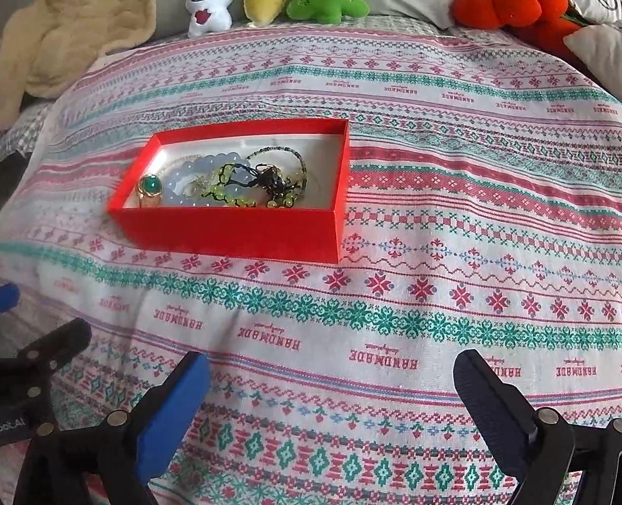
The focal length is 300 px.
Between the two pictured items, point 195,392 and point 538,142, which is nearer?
point 195,392

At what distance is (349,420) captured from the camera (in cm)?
14.9

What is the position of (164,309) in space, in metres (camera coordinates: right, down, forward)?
(-0.109, 0.040, 0.201)

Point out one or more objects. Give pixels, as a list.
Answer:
- white bunny (211, 1)

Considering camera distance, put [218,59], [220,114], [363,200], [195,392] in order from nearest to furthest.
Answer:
1. [195,392]
2. [363,200]
3. [220,114]
4. [218,59]

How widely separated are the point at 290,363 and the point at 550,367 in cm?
17.2

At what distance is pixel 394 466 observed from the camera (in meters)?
0.130

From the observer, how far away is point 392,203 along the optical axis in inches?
9.07

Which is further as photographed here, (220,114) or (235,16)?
(235,16)

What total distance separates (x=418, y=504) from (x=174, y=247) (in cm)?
24.5

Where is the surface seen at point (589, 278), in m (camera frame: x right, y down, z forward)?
(0.228, 0.018, 0.169)

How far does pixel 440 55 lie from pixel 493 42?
26.0cm

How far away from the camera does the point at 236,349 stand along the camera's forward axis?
0.590 feet

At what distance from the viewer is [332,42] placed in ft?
1.175

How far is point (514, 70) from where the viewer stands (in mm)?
287

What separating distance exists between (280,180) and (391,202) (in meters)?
0.092

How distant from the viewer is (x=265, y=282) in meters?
0.204

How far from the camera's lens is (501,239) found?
19.9cm
